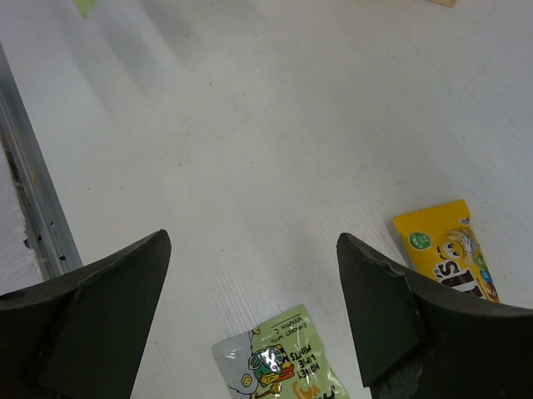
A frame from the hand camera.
The estimated depth of the yellow candy wrapper near (450, 253) from the camera is 23.8 centimeters.
For alignment with the yellow candy wrapper near (450, 253), the direction of travel is right.
